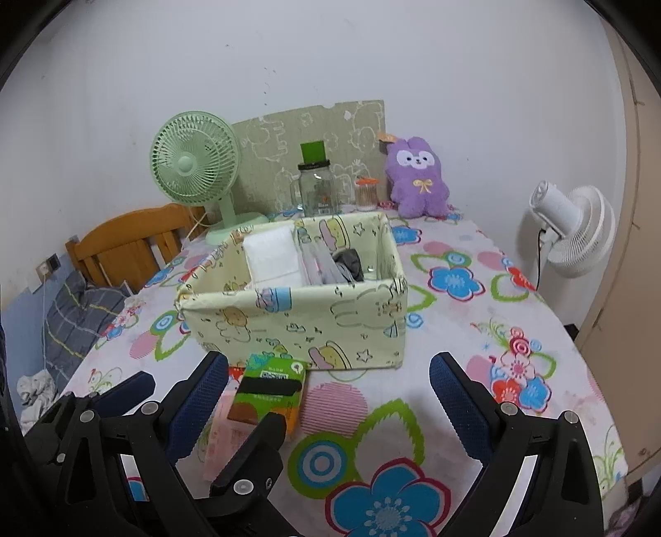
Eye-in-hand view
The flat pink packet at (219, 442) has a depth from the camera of 164 millimetres.
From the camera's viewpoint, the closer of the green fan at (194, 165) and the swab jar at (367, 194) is the green fan.
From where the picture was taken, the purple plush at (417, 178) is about 496 millimetres away.
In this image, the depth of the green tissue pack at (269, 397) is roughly 180 millimetres.
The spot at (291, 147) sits 596 millimetres from the camera.
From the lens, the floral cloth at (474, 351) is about 215 millimetres away.
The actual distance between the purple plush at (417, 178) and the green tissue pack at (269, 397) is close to 506 millimetres.
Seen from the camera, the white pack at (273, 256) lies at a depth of 288 millimetres.
